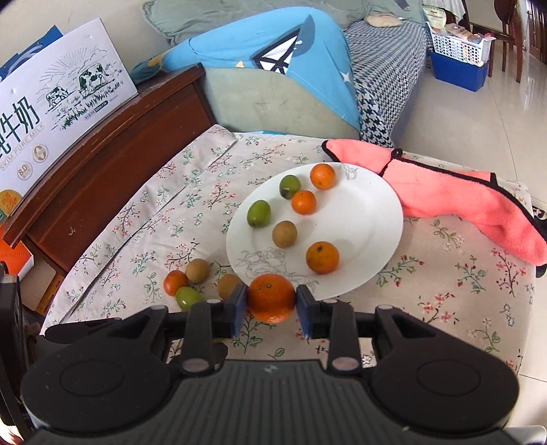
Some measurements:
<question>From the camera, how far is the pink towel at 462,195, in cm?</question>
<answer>The depth is 21.2cm.</answer>
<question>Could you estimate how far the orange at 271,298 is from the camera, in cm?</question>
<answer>12.5cm from the camera.</answer>
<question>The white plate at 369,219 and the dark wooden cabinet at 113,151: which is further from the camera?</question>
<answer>The dark wooden cabinet sits farther back.</answer>
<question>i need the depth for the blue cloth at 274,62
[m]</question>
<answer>Somewhere near 0.354m.</answer>
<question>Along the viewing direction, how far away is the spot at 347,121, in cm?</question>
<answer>Roughly 38.7cm from the viewpoint.</answer>
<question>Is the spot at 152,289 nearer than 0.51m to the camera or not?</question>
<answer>yep</answer>
